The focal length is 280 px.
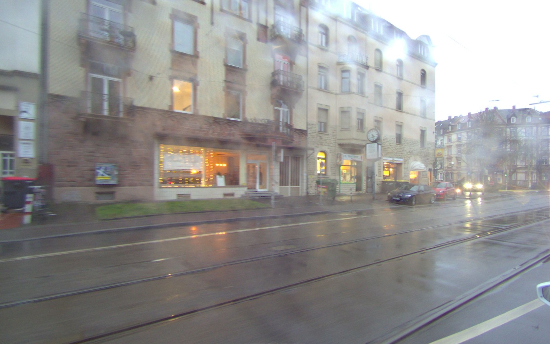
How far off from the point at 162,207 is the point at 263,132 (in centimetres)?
1053

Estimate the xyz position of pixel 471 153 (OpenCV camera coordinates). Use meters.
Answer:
(32.57, -3.28, 47.18)

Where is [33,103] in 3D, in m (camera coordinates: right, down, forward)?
(-11.12, -3.07, 12.88)

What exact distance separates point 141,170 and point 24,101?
5.67 metres

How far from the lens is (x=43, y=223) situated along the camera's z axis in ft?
29.5

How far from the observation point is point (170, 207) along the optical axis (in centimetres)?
1188

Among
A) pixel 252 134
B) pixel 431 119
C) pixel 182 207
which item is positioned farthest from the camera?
pixel 431 119

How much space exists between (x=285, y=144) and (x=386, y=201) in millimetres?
7994

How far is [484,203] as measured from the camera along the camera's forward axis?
138ft

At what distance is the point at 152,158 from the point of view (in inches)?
631

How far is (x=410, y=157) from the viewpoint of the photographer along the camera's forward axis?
32.1 metres

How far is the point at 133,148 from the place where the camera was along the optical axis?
15466 mm

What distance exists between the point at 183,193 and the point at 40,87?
27.4 feet

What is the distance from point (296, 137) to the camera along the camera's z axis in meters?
22.2

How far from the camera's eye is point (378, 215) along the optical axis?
12.0 meters

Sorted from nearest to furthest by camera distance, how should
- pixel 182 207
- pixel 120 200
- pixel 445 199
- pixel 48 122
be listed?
1. pixel 182 207
2. pixel 48 122
3. pixel 120 200
4. pixel 445 199

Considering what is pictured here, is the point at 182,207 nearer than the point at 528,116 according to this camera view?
Yes

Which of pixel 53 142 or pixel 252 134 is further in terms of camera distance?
pixel 252 134

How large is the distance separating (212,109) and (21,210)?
1086cm

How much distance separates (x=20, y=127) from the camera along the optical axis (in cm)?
1262

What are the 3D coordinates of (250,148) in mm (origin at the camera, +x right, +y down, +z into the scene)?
(-1863, -1703, 19765)

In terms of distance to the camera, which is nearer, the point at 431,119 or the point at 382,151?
the point at 382,151

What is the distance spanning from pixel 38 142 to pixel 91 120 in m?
2.40
